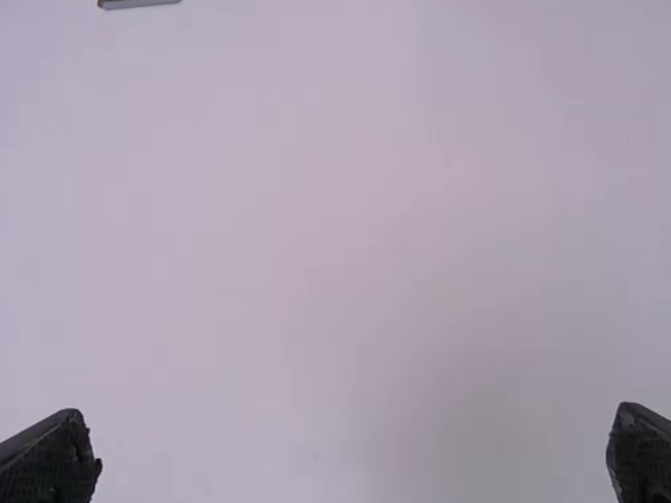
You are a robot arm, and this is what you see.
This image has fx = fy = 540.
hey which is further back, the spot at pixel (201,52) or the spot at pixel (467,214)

the spot at pixel (201,52)

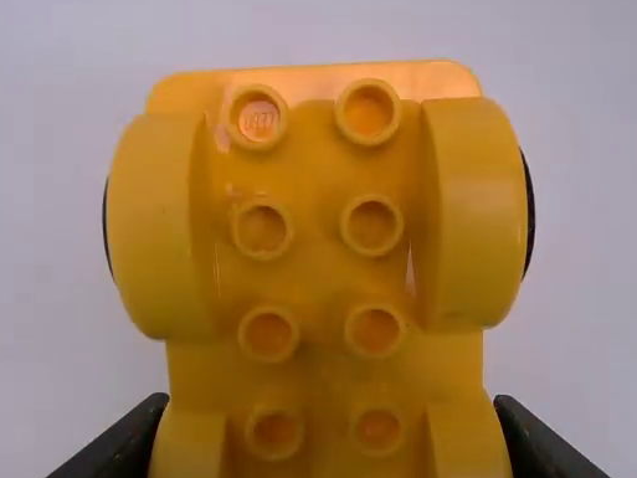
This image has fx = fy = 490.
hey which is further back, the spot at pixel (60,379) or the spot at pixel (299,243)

the spot at pixel (60,379)

